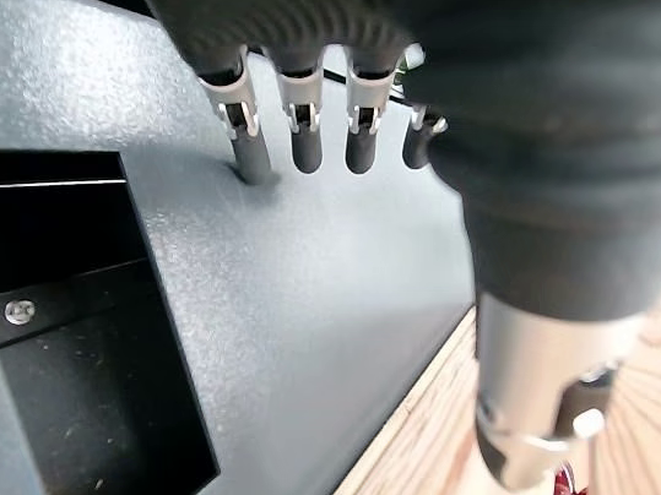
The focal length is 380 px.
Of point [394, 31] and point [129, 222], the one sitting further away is point [129, 222].
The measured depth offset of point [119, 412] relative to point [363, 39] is 3 centimeters.
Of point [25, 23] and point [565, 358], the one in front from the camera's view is point [565, 358].
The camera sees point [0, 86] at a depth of 10 centimeters.
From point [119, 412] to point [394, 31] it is 12 centimeters.
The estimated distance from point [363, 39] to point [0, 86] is 9 centimeters.
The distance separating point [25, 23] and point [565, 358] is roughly 15 centimeters.
